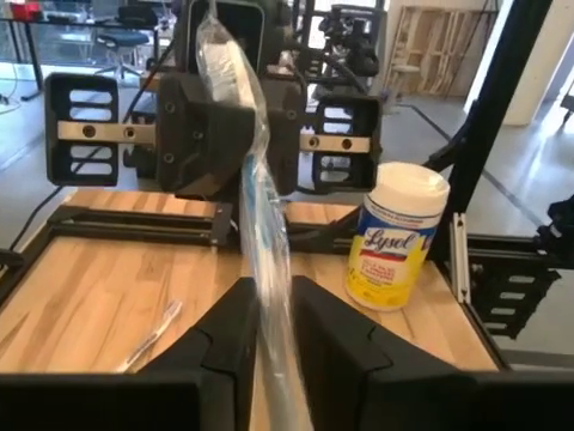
(1) What gripper opening do I need for the Lysol wipes canister? No need to be exact.
Solution: 10 centimetres
(2) Camera-to-Lysol wipes canister range? No need to be exact.
Solution: 51 centimetres
(3) Whats the length of the Lysol wipes canister
No need to be exact.
Solution: 23 centimetres
